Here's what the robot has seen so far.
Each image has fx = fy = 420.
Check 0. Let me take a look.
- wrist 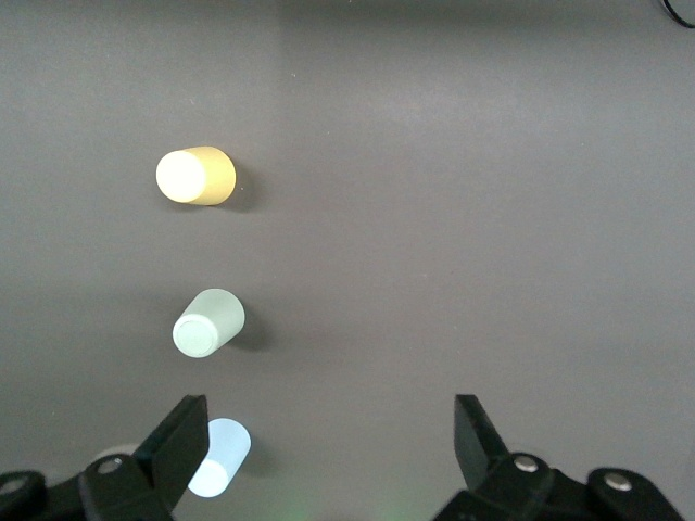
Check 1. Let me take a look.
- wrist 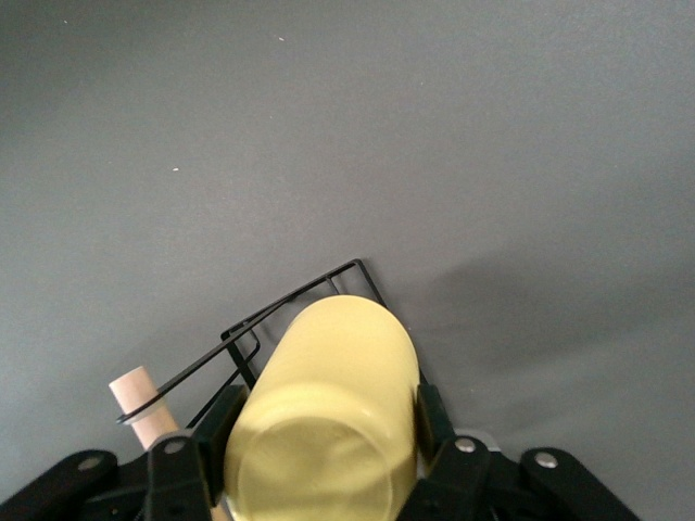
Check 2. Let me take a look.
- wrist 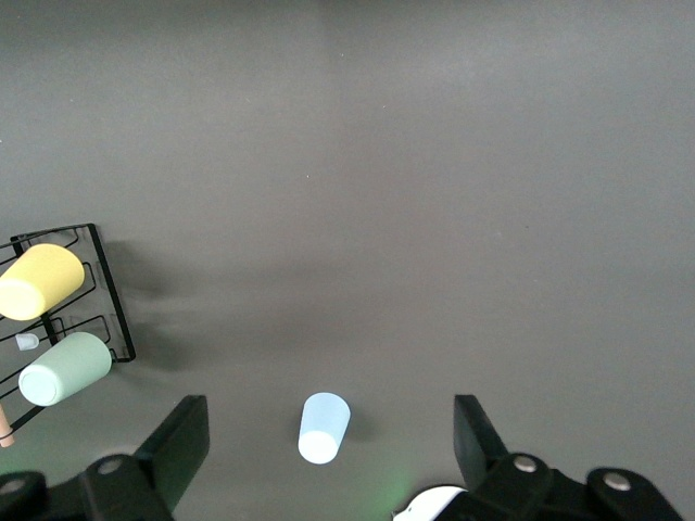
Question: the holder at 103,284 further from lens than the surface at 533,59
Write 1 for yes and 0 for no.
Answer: 1

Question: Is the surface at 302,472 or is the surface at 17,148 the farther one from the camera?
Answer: the surface at 302,472

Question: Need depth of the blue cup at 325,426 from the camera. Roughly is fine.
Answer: 60 centimetres

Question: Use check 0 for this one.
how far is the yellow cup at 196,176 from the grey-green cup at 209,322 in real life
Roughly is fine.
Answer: 17 centimetres

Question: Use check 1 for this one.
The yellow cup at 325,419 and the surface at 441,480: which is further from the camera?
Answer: the yellow cup at 325,419

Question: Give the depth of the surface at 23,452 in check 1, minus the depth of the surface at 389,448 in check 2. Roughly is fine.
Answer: -27 centimetres

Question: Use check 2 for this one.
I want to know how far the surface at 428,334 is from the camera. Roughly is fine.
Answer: 62 centimetres

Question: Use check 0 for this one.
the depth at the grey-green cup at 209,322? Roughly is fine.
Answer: 50 centimetres

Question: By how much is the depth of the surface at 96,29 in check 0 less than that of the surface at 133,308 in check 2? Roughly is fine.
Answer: 15 centimetres

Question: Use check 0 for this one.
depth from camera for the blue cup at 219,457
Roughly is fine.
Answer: 55 centimetres

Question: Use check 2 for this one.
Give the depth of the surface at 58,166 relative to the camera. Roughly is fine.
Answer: 60 centimetres

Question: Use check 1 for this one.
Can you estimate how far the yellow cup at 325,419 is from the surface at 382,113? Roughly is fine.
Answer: 24 centimetres

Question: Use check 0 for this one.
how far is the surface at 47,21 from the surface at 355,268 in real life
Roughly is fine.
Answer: 49 centimetres

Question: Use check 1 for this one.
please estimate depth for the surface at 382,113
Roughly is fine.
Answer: 30 centimetres

